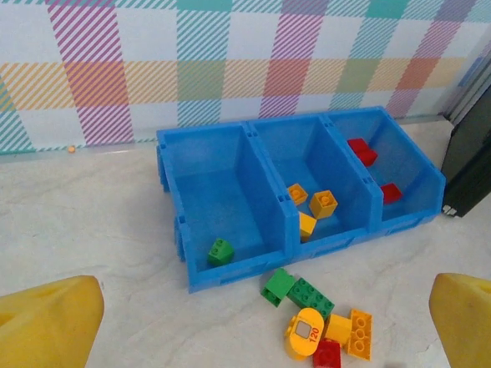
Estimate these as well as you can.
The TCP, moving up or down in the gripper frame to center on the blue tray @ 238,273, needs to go 0.263 meters down.
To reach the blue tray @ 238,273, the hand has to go left.
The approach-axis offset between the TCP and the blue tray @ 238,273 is 0.283 meters.
